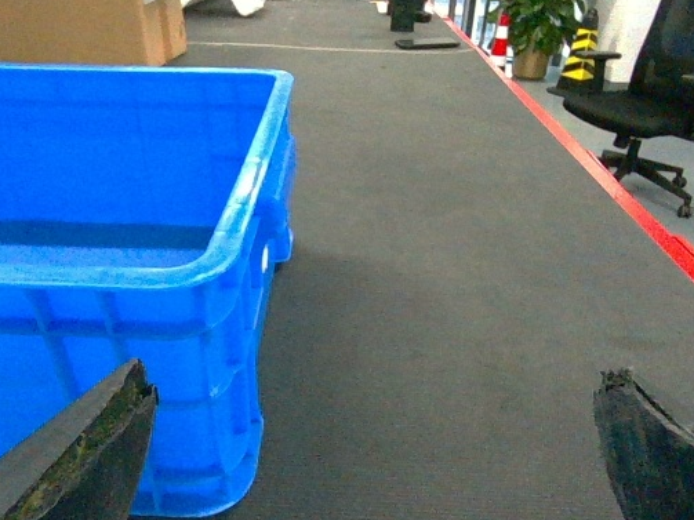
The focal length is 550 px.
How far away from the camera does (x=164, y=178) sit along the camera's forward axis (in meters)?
0.53

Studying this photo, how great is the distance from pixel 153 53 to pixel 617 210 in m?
0.94

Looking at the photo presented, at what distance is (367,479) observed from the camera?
1.119 feet

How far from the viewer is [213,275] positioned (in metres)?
0.23

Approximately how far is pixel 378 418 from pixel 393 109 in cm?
74.5

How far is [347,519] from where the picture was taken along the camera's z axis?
318mm

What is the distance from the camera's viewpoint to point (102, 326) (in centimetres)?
23.3

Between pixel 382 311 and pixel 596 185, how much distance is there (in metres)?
0.44

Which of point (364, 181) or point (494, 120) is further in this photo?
point (494, 120)

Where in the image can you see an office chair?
(664, 64)

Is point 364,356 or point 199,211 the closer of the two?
point 364,356

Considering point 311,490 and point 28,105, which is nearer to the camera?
point 311,490

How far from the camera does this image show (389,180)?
2.430 feet

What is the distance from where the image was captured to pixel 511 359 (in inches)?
17.40

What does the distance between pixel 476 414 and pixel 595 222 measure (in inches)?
14.69

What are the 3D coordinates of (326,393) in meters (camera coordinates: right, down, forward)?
(-0.015, 0.096, 0.398)

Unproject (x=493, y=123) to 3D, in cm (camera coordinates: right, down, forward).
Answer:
(25.5, -23.9, 96.9)

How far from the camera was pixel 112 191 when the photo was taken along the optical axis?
21.16 inches
